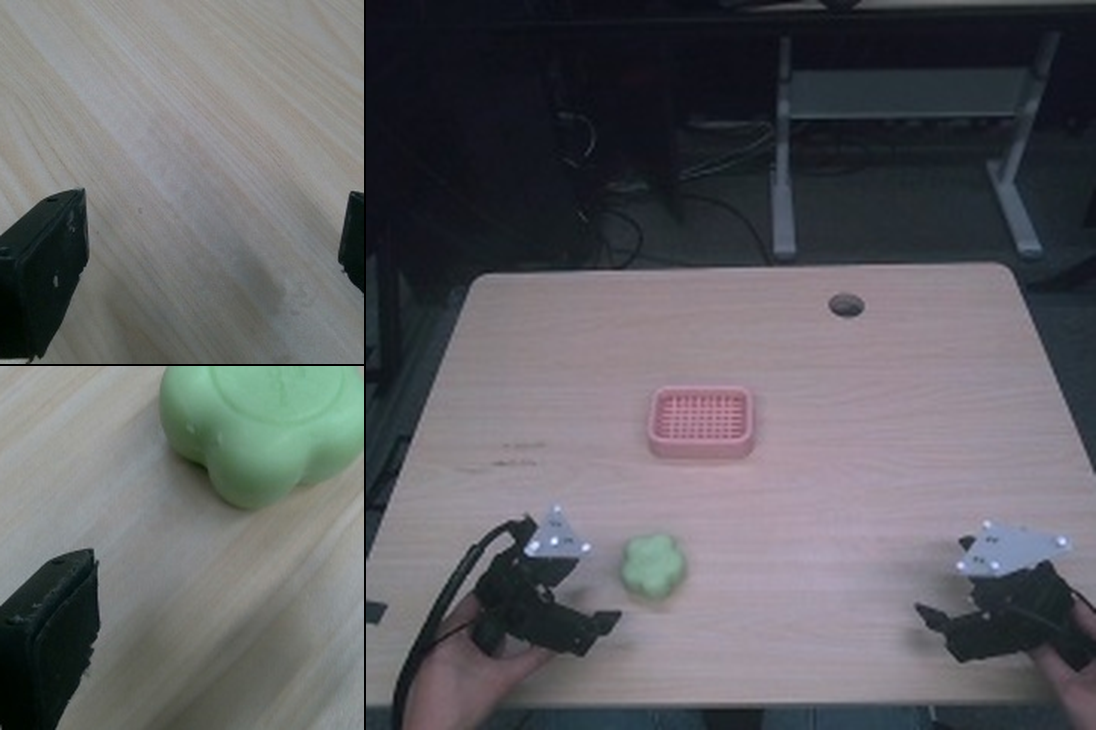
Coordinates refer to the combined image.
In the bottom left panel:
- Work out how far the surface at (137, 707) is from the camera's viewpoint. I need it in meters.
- 0.120 m
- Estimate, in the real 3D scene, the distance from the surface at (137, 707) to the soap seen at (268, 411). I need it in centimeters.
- 9.6 cm
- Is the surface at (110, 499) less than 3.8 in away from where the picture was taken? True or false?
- false
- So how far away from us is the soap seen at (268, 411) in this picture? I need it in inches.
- 4.1 in
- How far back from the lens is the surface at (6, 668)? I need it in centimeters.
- 6.5 cm
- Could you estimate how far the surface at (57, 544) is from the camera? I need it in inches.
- 5.2 in
